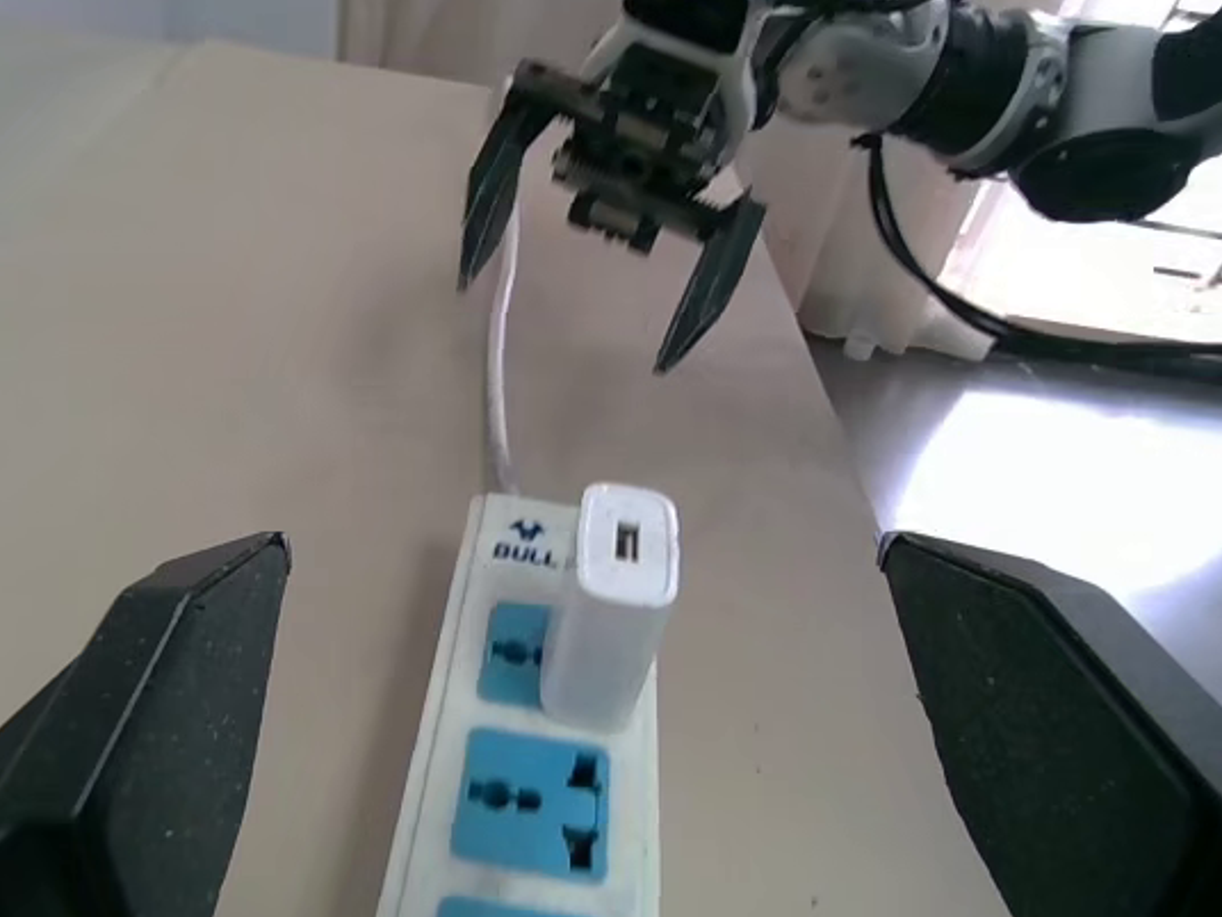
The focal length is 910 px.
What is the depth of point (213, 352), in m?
0.361
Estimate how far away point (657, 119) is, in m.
0.312
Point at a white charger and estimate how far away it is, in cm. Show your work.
Position in the image: (605, 630)
Edges: (582, 726), (644, 490)
Size in the image = sqrt((644 - 582)^2 + (726 - 490)^2) = 244 px
Physical size: about 5.7 cm
Depth = focal length * physical size / size in the image = 910 * 5.7 / 244 = 21.3 cm
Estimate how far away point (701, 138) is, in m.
0.315
